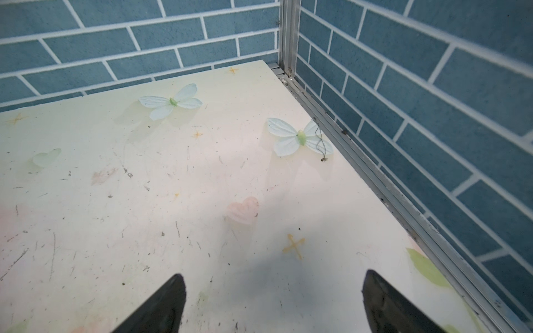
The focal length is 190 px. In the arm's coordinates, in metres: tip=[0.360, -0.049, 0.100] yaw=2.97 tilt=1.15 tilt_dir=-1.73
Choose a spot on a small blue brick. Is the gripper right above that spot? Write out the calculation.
Small blue brick: at (182, 31)
Spot straight below the gripper: (272, 306)
Offset right in the image ≈ -0.167 m
Offset up in the image ≈ 0.405 m
Image right, in the arm's axes = (cos(yaw), sin(yaw)) = (cos(2.97), sin(2.97)) = (-0.985, 0.171)
Image up, in the arm's axes = (-sin(yaw), cos(yaw)) = (-0.171, -0.985)
Move = offset right × image right + offset up × image up = -0.167 × (-0.985, 0.171) + 0.405 × (-0.171, -0.985) = (0.095, -0.427) m
Goal = tip + move = (0.360, -0.049) + (0.095, -0.427) = (0.455, -0.476) m
Length of the move = √(0.095² + (-0.427)²) = 0.437 m
Lined up (within 0.02 m)? 0.437 ≥ 0.02, so no
